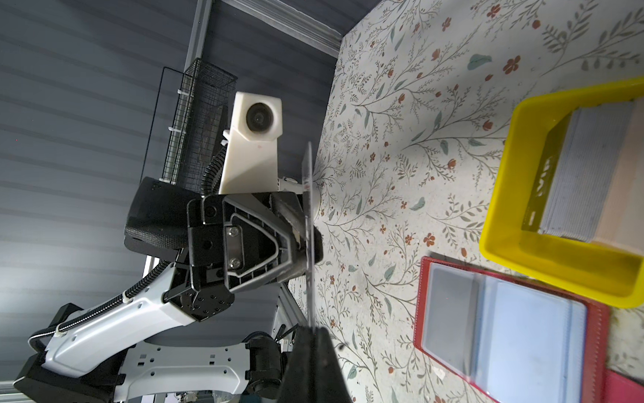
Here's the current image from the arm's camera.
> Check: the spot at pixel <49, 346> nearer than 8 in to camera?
no
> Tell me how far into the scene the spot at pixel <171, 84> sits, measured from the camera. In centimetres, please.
61.7 cm
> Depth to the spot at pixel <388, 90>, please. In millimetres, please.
460 mm
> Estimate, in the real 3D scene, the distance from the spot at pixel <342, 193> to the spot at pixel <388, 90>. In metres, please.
0.208 m
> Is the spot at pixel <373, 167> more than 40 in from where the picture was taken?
no
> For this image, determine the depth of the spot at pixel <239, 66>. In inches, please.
26.9 in
